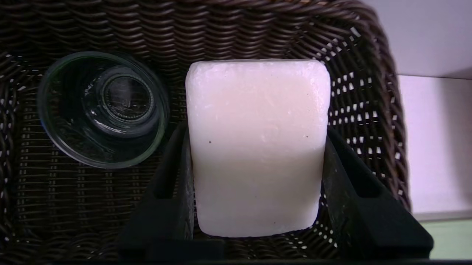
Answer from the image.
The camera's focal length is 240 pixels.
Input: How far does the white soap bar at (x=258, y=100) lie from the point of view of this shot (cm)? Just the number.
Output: 10.3
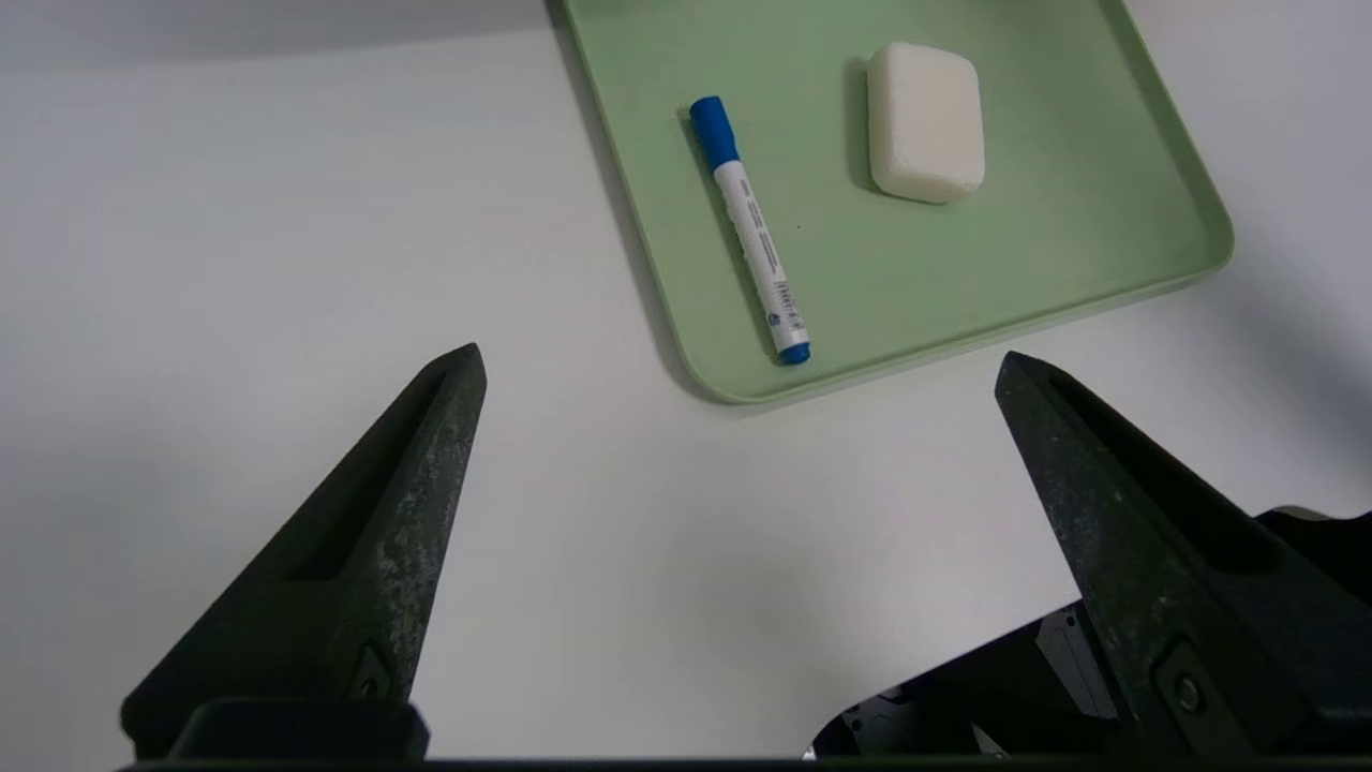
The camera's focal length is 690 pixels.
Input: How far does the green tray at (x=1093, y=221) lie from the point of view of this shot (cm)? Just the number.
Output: 41.9
